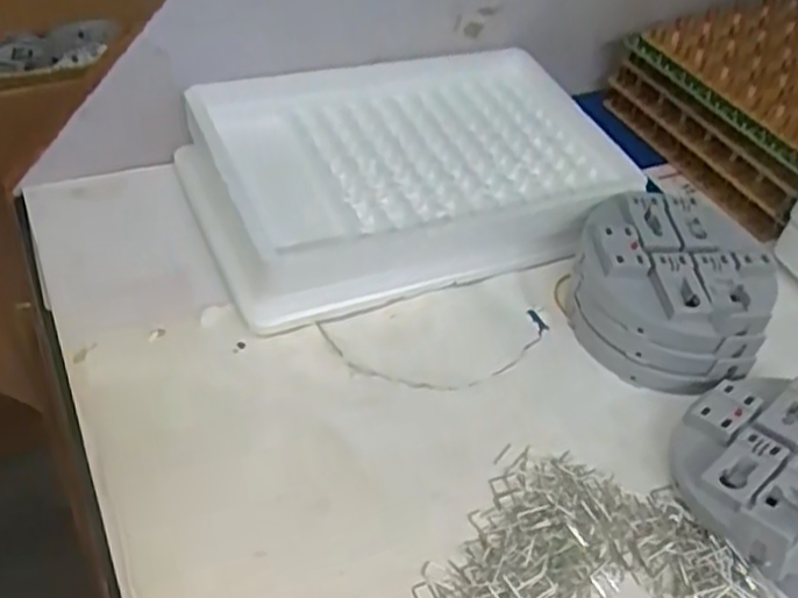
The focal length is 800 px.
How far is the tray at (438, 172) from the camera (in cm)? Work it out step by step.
Endpoints: (209, 246), (613, 142)
Actual span ≈ 25.6 cm
Apparent span = √((613 - 209)² + (246 - 142)²) = 417 px
Depth = focal length · actual span / apparent span = 800 · 25.6 / 417 = 49.1 cm
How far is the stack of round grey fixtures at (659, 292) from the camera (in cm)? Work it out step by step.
Endpoints: (568, 292), (777, 292)
Actual span ≈ 11.5 cm
Apparent span = 777 - 568 = 209 px
Depth = focal length · actual span / apparent span = 800 · 11.5 / 209 = 44.0 cm
